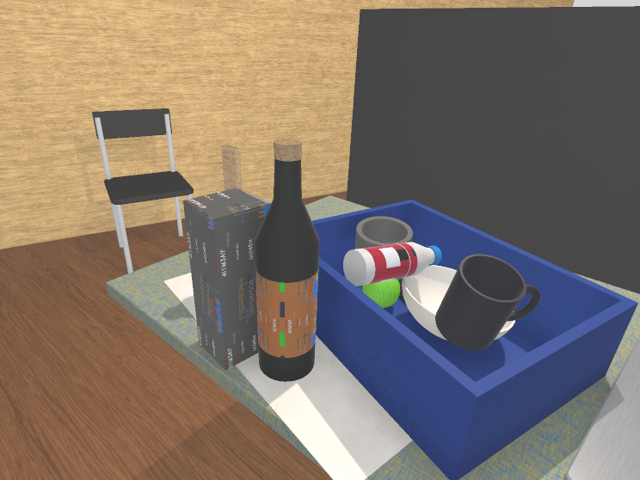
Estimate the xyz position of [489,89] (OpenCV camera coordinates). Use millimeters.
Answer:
(368, -329, 905)

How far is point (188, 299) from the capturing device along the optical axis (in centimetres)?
68.8

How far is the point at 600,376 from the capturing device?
55.5 cm

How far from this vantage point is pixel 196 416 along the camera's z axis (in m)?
1.52

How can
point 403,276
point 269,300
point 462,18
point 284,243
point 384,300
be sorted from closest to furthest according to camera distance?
point 284,243 → point 269,300 → point 403,276 → point 384,300 → point 462,18

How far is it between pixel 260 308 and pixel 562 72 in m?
0.75

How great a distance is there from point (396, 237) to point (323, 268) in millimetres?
215

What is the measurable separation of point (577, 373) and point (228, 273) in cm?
43.3

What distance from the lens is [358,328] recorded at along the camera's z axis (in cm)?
51.4

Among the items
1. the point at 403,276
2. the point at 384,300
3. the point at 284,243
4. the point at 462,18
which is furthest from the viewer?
the point at 462,18

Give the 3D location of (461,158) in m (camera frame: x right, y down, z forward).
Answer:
(0.339, -0.194, 0.994)

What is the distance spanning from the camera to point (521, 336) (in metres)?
0.63

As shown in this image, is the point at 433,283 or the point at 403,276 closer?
the point at 403,276

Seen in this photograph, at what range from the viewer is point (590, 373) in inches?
20.74

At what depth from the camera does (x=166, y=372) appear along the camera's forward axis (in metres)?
1.72

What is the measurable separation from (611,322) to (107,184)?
2504 millimetres

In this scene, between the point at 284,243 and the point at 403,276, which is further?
the point at 403,276

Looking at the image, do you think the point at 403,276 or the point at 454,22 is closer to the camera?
the point at 403,276

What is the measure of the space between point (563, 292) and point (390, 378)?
291 mm

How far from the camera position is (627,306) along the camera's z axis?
1.663ft

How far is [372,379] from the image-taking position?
1.673 ft

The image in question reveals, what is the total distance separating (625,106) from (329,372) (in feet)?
2.38

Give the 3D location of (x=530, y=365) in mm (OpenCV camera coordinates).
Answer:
(206, 123, 408)
